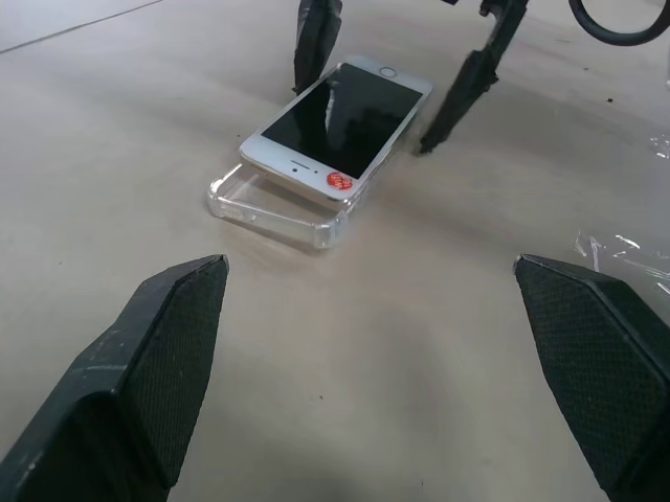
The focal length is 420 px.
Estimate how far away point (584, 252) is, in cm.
17.5
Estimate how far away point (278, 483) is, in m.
0.098
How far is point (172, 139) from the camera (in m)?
0.181
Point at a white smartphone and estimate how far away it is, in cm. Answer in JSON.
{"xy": [300, 145], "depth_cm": 17.8}
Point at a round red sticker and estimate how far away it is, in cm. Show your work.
Location: (336, 180)
Endpoints: (327, 175), (351, 187)
Size in the image = √((351 − 327)² + (187 − 175)²) = 27 px
Real size ≈ 1.1 cm
Distance = focal length × real size / size in the image = 420 × 1.1 / 27 = 17.1 cm
